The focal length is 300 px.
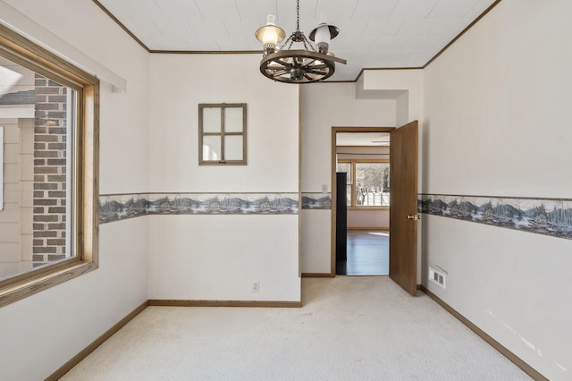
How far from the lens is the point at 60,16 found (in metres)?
2.04

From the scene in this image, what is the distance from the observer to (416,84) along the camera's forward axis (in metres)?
3.81

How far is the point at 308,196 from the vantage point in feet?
14.2

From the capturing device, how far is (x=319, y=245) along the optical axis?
4.28 m

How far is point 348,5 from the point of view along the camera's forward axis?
2467 mm

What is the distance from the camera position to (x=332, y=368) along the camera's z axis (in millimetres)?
2154

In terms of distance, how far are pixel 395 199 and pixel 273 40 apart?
3027 millimetres

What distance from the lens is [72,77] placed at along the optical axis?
7.30 feet

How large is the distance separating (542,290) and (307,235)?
2677 millimetres

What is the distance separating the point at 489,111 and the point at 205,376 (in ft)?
9.87

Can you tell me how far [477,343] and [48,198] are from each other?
11.5 feet

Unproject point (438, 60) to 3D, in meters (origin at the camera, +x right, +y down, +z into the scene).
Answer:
(1.72, -1.46, 3.42)

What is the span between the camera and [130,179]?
2928 millimetres

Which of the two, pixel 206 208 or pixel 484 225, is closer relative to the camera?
pixel 484 225

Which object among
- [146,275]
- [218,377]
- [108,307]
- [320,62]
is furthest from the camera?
[146,275]

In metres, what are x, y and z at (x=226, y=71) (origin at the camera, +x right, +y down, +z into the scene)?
(-0.64, -1.28, 3.28)

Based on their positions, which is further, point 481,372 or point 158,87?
point 158,87

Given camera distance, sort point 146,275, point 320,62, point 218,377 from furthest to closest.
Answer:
point 146,275 → point 218,377 → point 320,62

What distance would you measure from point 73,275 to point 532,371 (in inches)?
128

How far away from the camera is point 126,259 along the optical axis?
9.37ft

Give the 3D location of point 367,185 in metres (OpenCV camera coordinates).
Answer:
(2.51, -0.15, 9.32)

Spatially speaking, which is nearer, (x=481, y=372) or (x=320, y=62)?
(x=320, y=62)

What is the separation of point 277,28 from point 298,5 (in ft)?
3.19
